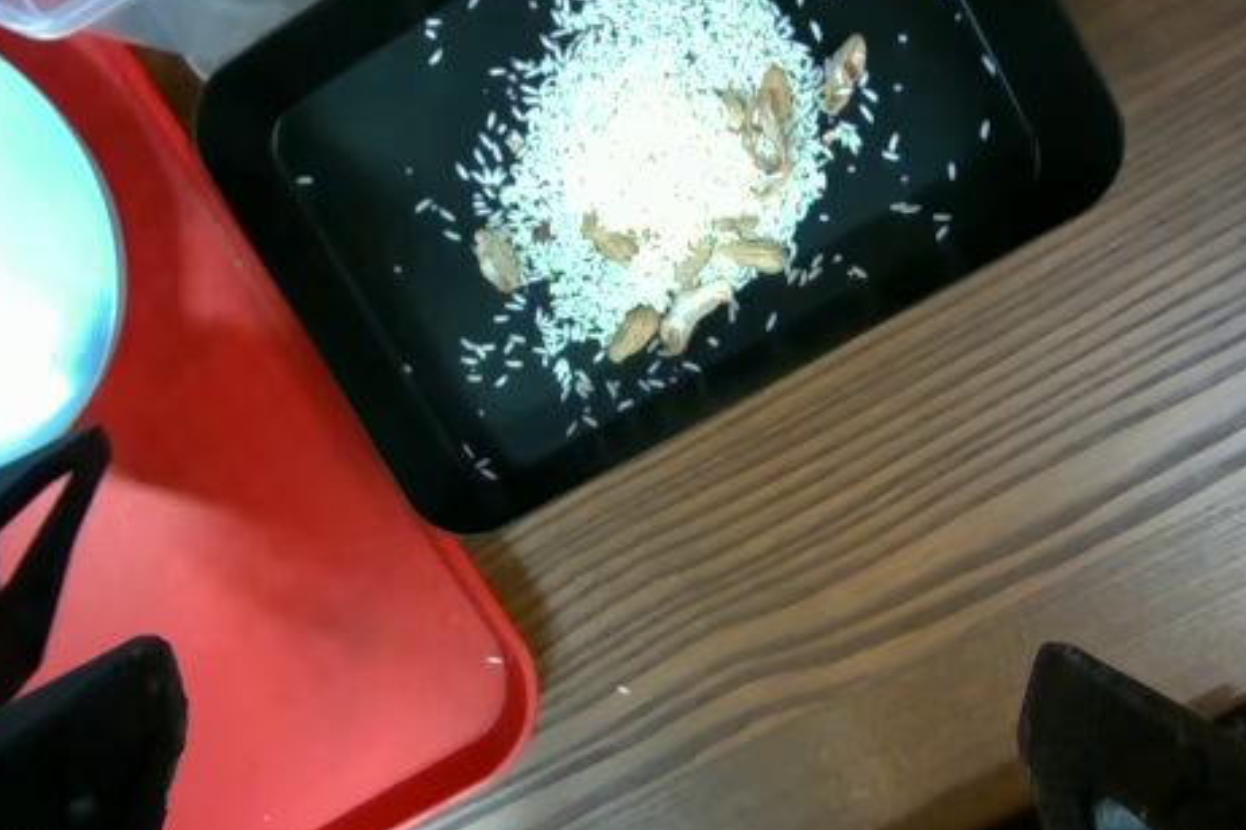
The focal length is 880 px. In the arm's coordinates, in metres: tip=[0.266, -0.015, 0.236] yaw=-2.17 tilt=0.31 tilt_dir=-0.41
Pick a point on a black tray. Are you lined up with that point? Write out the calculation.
Black tray: at (335, 125)
Going straight down, the gripper lands at: (642, 373)
Gap right in the image ≈ -0.118 m
Gap up in the image ≈ 0.094 m
Image right, in the arm's axes = (cos(yaw), sin(yaw)) = (cos(-2.17), sin(-2.17)) = (-0.564, -0.826)
Image up, in the arm's axes = (-sin(yaw), cos(yaw)) = (0.826, -0.564)
Move = gap right × image right + gap up × image up = -0.118 × (-0.564, -0.826) + 0.094 × (0.826, -0.564) = (0.144, 0.044) m
Goal = tip + move = (0.266, -0.015) + (0.144, 0.044) = (0.410, 0.029) m
Distance to move = √(0.144² + 0.044²) = 0.151 m
Lined up (within 0.02 m)? 0.151 ≥ 0.02, so no
